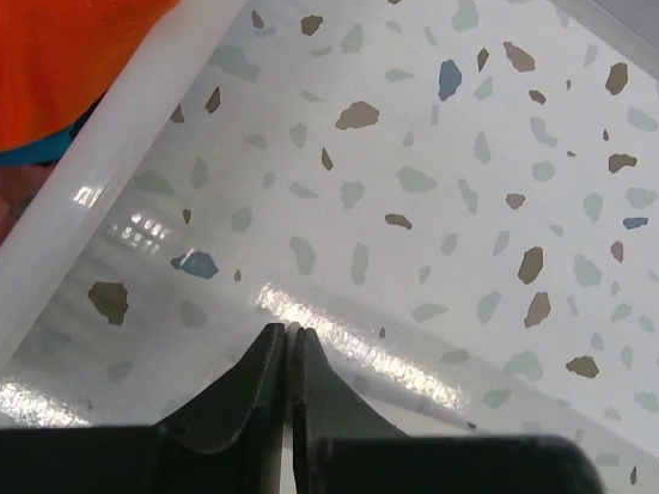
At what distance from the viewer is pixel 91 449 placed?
32 millimetres

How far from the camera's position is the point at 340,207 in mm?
220

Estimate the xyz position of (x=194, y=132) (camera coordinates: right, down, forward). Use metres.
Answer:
(-0.061, -0.051, 0.208)

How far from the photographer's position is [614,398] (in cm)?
24.6

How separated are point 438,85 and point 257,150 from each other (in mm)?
98

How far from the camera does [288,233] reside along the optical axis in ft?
0.701

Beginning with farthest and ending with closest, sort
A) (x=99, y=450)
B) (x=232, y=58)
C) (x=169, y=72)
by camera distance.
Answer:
1. (x=232, y=58)
2. (x=169, y=72)
3. (x=99, y=450)

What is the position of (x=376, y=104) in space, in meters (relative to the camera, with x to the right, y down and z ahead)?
(0.023, -0.069, 0.229)

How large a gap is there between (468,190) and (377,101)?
0.063 meters

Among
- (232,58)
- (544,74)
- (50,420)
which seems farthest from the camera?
(544,74)

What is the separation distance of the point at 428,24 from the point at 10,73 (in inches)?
7.58

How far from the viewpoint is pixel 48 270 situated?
12.9 centimetres

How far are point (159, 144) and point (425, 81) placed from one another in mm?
132

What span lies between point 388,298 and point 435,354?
0.119 feet

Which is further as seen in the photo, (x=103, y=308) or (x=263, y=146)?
(x=263, y=146)

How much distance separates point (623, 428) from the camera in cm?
24.6

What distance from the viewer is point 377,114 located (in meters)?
0.229

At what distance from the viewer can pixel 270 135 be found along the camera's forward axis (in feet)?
0.708

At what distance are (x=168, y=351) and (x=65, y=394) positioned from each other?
0.044 m

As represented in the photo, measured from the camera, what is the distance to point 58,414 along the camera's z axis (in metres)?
0.185

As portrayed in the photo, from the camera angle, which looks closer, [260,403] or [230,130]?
[260,403]

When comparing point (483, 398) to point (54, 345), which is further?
point (483, 398)

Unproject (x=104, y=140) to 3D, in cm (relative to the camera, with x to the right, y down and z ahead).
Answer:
(-6.4, -3.0, 13.1)
